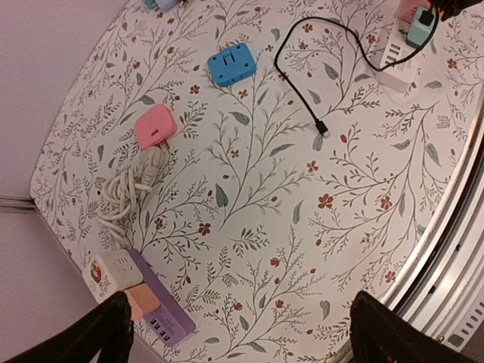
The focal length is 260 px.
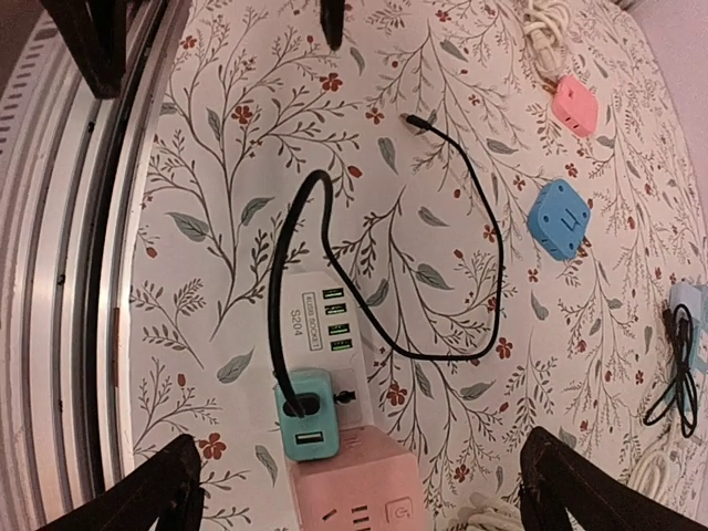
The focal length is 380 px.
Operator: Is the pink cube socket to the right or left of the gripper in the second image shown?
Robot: right
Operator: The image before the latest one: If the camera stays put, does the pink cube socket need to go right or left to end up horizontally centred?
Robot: right
